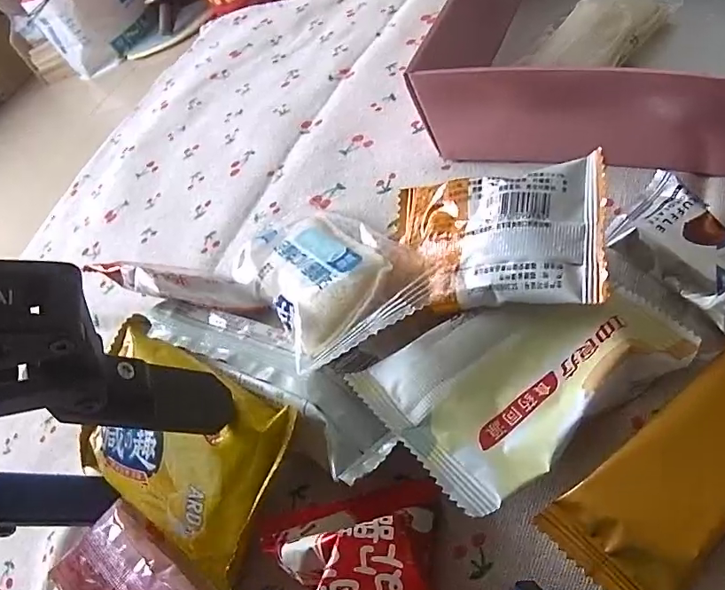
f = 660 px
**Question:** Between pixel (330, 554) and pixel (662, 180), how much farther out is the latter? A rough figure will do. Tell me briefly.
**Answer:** About 55 mm further away.

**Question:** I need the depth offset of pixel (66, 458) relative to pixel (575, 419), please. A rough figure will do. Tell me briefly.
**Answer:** Depth difference is 100 mm.

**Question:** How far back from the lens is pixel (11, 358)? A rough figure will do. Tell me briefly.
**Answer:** It's 125 mm away.

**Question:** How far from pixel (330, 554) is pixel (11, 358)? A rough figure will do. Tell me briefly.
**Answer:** Roughly 87 mm in a straight line.

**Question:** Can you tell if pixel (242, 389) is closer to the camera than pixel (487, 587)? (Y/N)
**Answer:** N

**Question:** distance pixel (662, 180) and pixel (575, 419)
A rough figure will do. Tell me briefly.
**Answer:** About 97 mm apart.

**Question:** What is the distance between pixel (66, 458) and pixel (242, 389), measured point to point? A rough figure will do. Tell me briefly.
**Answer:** Around 122 mm.

